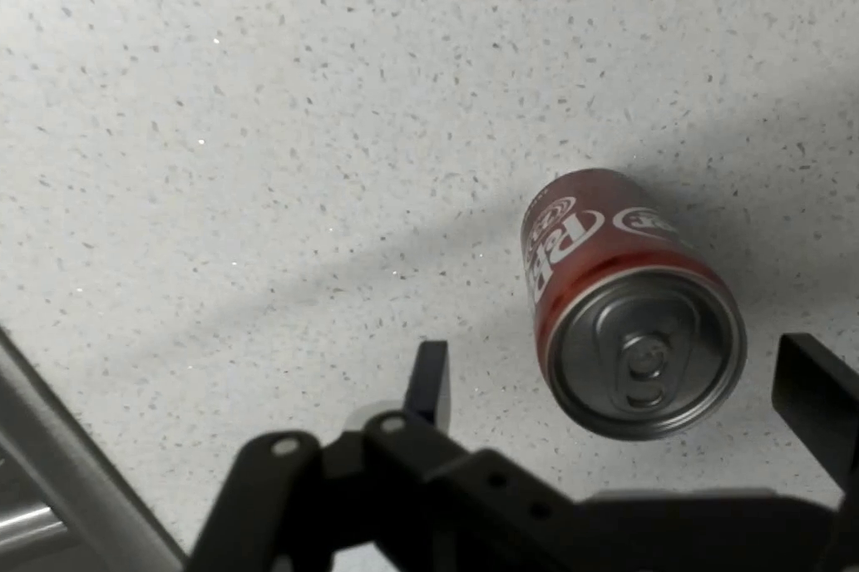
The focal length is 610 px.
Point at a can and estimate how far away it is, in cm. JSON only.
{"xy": [639, 325], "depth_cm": 15.9}
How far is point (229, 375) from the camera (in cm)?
28.2
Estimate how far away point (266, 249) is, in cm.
25.7
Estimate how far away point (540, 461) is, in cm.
30.7
